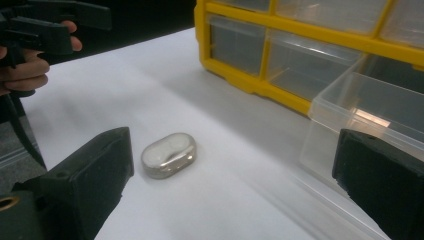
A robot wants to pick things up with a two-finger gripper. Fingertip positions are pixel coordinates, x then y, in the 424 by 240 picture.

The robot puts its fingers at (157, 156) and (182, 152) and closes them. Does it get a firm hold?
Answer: No

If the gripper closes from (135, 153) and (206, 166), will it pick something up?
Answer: Yes

